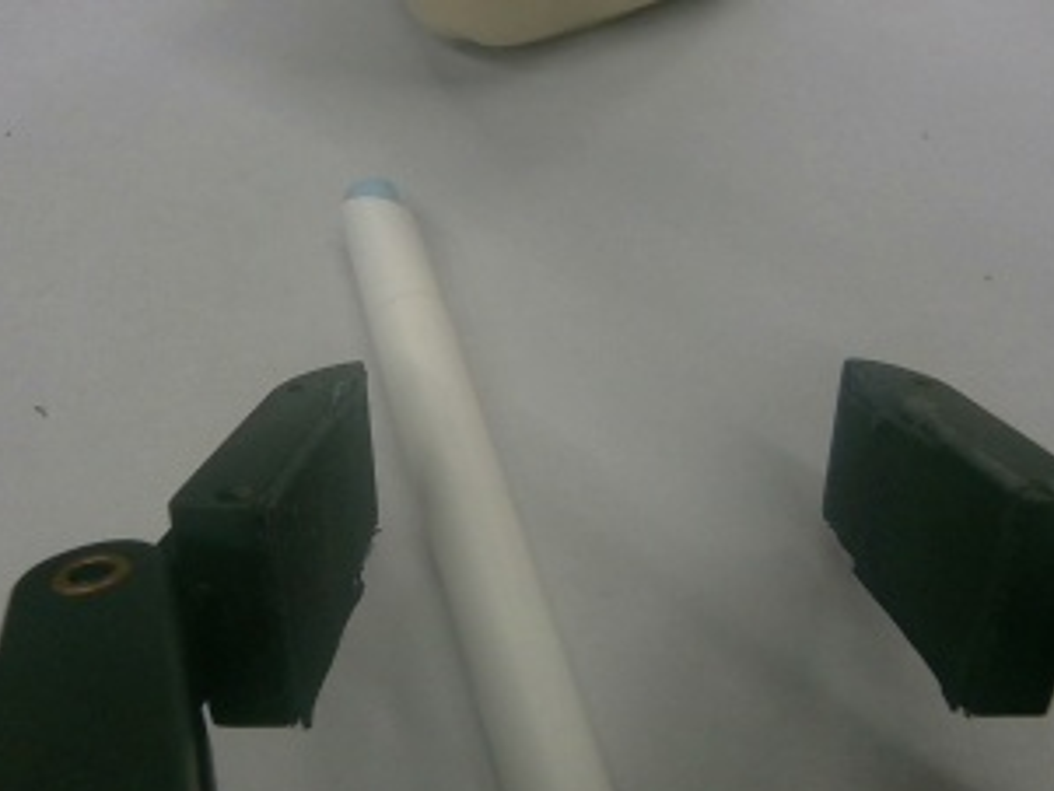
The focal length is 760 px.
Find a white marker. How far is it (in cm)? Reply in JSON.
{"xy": [548, 757], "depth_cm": 9.5}
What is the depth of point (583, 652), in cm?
10.5
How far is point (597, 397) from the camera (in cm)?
12.3
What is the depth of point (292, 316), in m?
0.136
